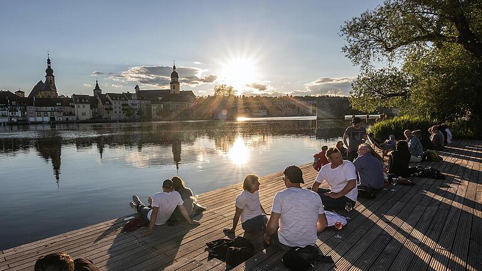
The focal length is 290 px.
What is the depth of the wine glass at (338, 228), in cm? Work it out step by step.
Edges: (339, 221), (338, 238)
True size ≈ 35.2 cm
Size in the image = √((339 - 338)² + (238 - 221)²) = 17 px
Distance from the camera = focal length × true size / size in the image = 290 × 35.2 / 17 = 600.5 cm
